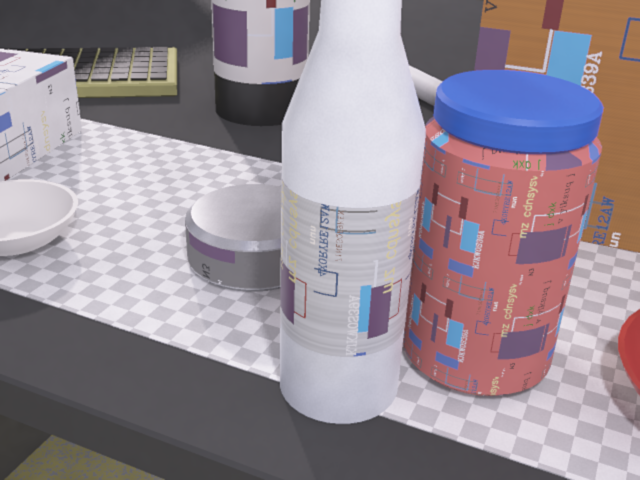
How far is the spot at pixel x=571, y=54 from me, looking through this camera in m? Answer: 0.47 m.
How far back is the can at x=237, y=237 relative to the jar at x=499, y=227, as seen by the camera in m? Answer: 0.11 m.
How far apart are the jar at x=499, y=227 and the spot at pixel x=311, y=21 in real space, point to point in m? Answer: 0.78 m.
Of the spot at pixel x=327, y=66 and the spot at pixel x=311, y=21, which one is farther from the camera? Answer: The spot at pixel x=311, y=21.
